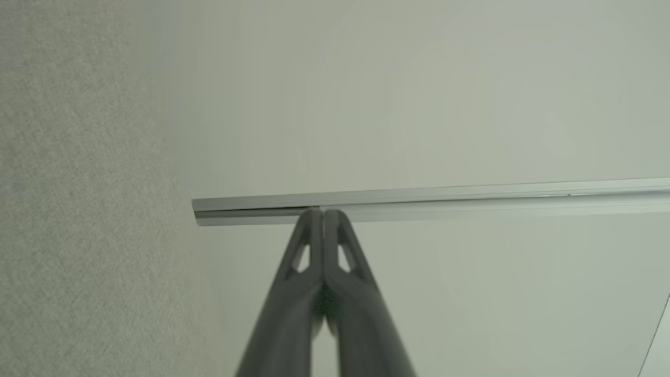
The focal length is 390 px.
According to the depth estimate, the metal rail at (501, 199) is 29.1 in from the camera.
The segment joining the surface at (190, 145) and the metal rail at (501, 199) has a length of 23.1 in.
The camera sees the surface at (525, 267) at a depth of 31.6 in.
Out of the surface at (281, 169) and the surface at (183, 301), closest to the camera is the surface at (183, 301).
